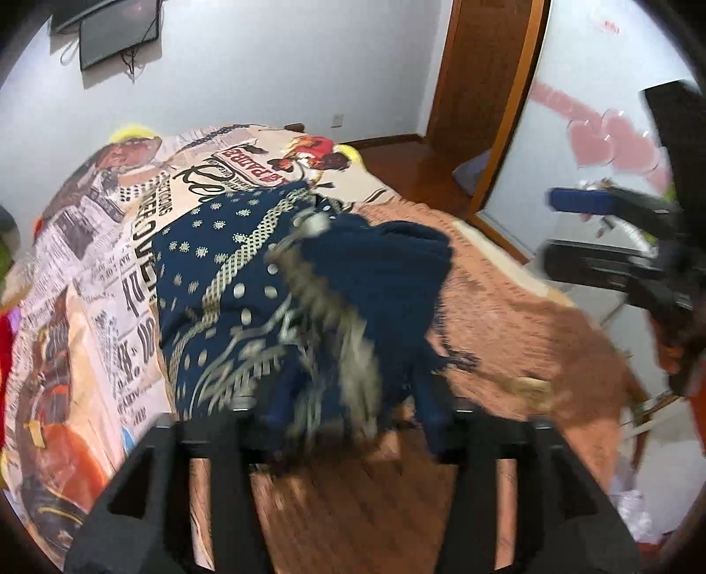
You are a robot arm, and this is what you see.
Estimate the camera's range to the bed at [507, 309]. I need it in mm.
about 271 mm
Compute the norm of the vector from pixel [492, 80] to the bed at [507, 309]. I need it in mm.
about 1939 mm
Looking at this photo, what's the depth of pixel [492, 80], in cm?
about 129.4 cm
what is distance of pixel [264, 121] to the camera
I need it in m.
about 1.338 m
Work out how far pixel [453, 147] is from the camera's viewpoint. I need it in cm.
about 187.1 cm
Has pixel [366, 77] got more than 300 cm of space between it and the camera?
no
